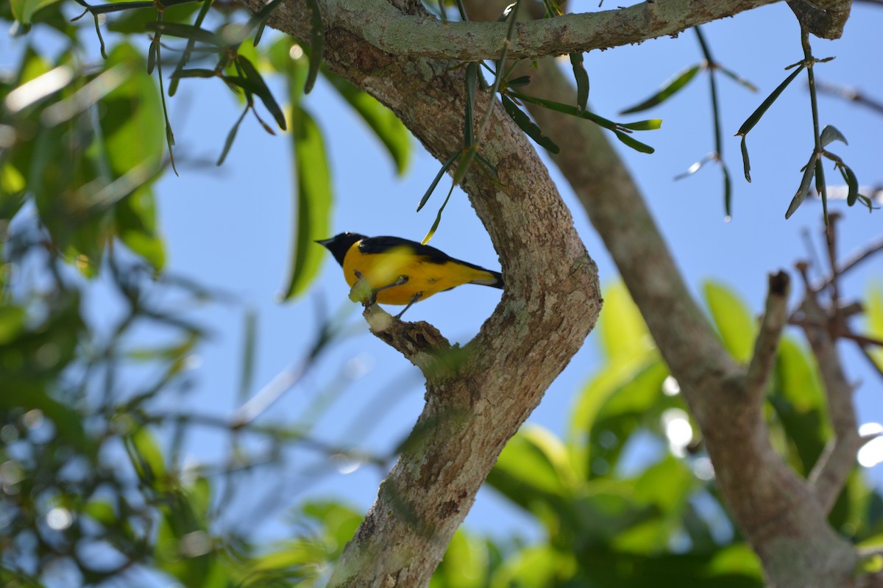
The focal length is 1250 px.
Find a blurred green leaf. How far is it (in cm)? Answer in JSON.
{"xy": [308, 201], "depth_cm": 72.8}
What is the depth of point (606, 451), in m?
0.977
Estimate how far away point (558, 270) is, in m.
0.494
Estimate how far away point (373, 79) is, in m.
0.485
